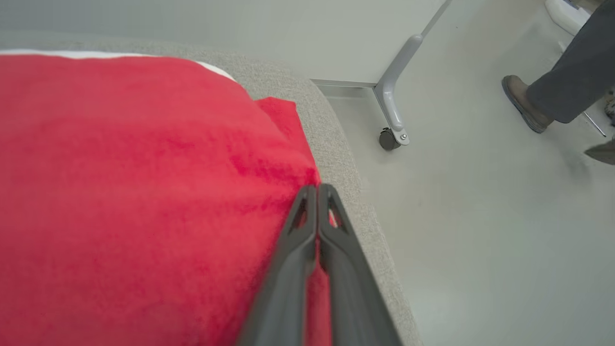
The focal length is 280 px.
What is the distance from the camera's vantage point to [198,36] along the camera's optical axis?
53.1 centimetres

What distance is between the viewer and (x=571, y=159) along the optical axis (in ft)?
3.54

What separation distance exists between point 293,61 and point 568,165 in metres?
1.14

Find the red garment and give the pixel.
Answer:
(116, 193)

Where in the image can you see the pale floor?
(481, 250)

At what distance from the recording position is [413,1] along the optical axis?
589 millimetres

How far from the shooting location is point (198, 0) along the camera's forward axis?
0.47 meters

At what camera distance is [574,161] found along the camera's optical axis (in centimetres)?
108.4

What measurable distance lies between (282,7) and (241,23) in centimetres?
8.7

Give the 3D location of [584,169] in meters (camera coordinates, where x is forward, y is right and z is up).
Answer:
(1.093, 1.125, 0.014)

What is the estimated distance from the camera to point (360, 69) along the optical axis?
732 millimetres

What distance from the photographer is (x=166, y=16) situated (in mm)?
482

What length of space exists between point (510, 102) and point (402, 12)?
745 mm

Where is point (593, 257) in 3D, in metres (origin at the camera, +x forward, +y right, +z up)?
(0.804, 0.860, -0.256)

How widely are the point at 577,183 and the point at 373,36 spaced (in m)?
1.01

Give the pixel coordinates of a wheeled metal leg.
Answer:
[391,109]

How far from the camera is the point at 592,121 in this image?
4.336 ft
